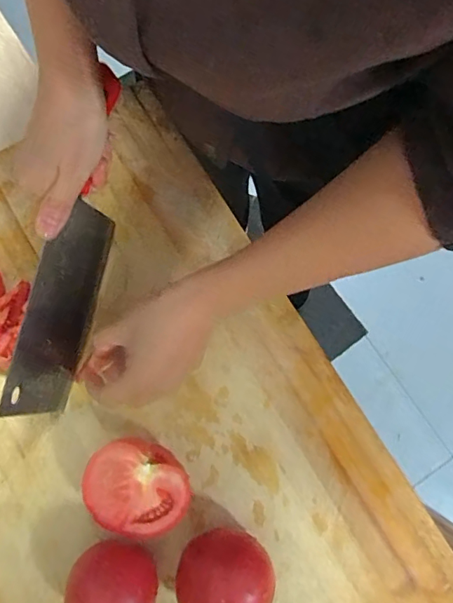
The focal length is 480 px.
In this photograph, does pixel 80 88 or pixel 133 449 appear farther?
pixel 133 449

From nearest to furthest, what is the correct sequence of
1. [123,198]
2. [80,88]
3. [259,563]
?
1. [80,88]
2. [259,563]
3. [123,198]

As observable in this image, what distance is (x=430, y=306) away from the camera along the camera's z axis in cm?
121.3

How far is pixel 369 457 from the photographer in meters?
0.40

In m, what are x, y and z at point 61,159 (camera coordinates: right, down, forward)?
(-0.109, -0.094, 0.310)

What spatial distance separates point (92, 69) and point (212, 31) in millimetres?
171

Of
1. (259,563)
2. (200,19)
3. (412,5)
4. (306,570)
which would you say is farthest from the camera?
(306,570)

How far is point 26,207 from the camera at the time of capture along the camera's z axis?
0.43 meters

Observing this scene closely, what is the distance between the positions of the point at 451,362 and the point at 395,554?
0.92 metres

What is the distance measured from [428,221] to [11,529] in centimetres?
38.2

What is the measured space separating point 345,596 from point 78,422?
25.4cm

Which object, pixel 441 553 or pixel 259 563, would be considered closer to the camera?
pixel 259 563

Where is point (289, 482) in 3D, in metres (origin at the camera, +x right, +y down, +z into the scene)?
(0.052, 0.148, 0.397)

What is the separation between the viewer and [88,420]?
403 millimetres

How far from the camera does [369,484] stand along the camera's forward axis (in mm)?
398

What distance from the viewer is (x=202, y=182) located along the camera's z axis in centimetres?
44.4

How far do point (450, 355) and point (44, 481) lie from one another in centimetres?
108.3

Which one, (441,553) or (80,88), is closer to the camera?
(80,88)

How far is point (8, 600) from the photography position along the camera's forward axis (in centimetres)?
37.4

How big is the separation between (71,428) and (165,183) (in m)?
0.23

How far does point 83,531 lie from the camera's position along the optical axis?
382 millimetres

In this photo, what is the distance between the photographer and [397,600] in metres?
0.38

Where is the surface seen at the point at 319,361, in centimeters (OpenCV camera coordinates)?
(8.1, 5.2, 41.7)
